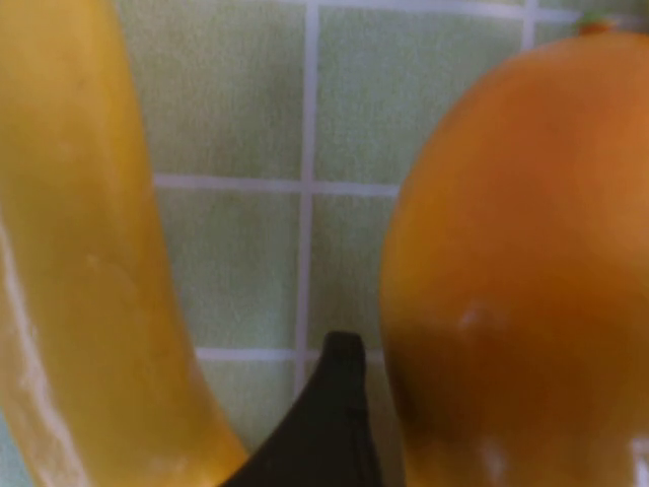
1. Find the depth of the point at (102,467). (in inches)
Roughly 4.7 inches.
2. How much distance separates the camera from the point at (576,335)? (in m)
Roughly 0.089 metres.
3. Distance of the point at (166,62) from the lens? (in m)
Roughly 0.134 metres.
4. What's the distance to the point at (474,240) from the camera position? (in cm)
Roughly 9.9 centimetres.
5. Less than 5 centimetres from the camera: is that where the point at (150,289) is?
No.
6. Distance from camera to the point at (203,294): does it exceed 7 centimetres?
Yes.
